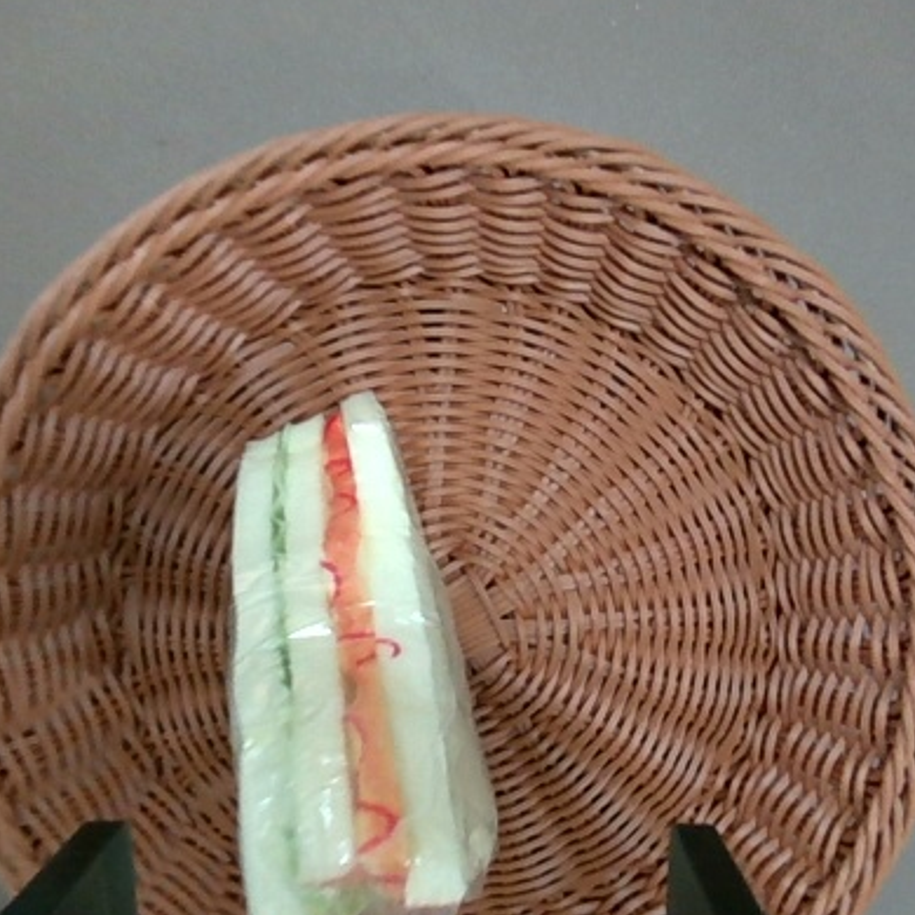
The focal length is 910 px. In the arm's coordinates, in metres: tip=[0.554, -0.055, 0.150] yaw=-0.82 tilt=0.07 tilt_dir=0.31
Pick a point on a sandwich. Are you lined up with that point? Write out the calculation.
Sandwich: at (341, 676)
Going straight down, the gripper lands at: (415, 764)
Error right in the picture ≈ -0.018 m
Error up in the picture ≈ 0.016 m
Picture right, in the arm's axes = (cos(yaw), sin(yaw)) = (cos(-0.82), sin(-0.82)) = (0.682, -0.731)
Picture up, in the arm's axes = (-sin(yaw), cos(yaw)) = (0.731, 0.682)
Move = error right × picture right + error up × picture up = -0.018 × (0.682, -0.731) + 0.016 × (0.731, 0.682) = (-0.001, 0.024) m
Target = tip + move = (0.554, -0.055) + (-0.001, 0.024) = (0.553, -0.031) m
Distance to move = √((-0.001)² + 0.024²) = 0.024 m
Lined up (within 0.02 m)? 0.024 ≥ 0.02, so no
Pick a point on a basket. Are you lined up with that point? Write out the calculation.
Basket: at (705, 559)
Going straight down, the gripper lands at: (415, 764)
Error right in the picture ≈ 0.091 m
Error up in the picture ≈ 0.033 m
Picture right, in the arm's axes = (cos(yaw), sin(yaw)) = (cos(-0.82), sin(-0.82)) = (0.682, -0.731)
Picture up, in the arm's axes = (-sin(yaw), cos(yaw)) = (0.731, 0.682)
Move = error right × picture right + error up × picture up = 0.091 × (0.682, -0.731) + 0.033 × (0.731, 0.682) = (0.086, -0.044) m
Target = tip + move = (0.554, -0.055) + (0.086, -0.044) = (0.640, -0.099) m
Distance to move = √(0.086² + (-0.044)²) = 0.097 m
Lined up (within 0.02 m)? 0.097 ≥ 0.02, so no
